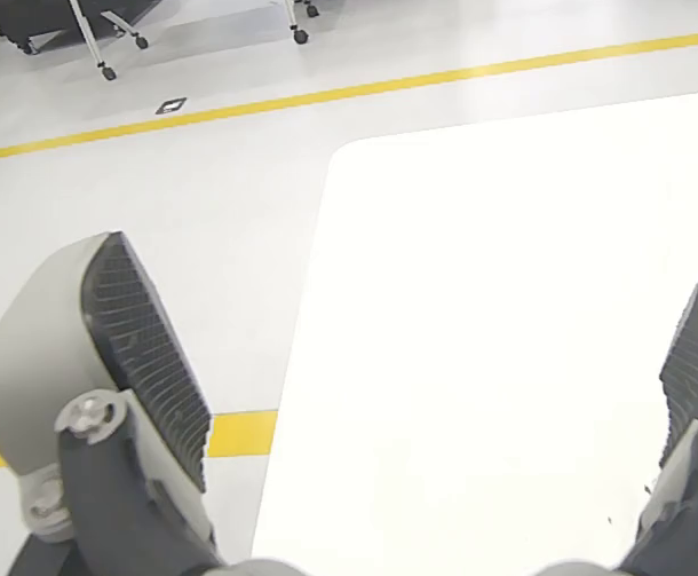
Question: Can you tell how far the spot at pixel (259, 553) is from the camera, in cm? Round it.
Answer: Maybe 30 cm.

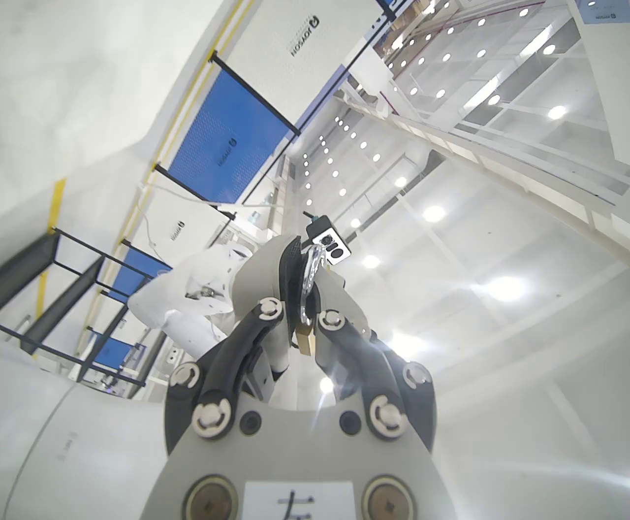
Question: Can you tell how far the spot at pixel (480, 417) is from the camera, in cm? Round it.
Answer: Maybe 554 cm.

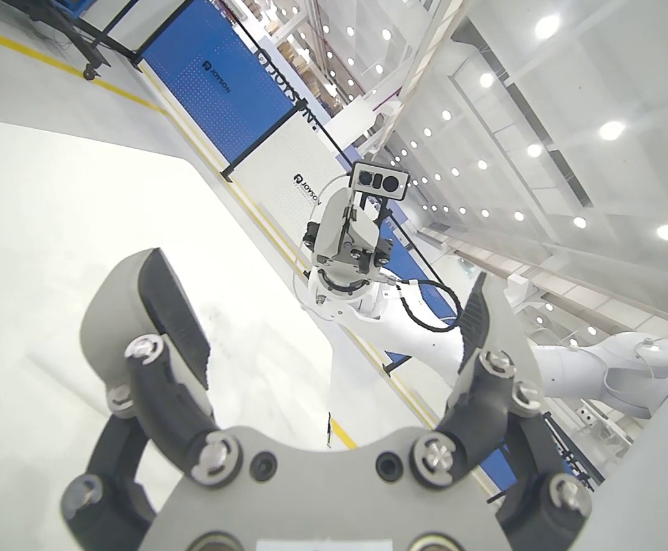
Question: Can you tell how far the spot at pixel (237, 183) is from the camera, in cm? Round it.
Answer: Maybe 318 cm.

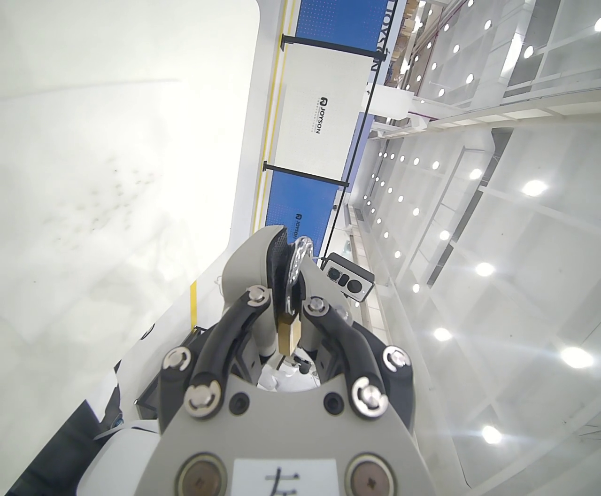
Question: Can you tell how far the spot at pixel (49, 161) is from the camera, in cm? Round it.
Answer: Maybe 17 cm.

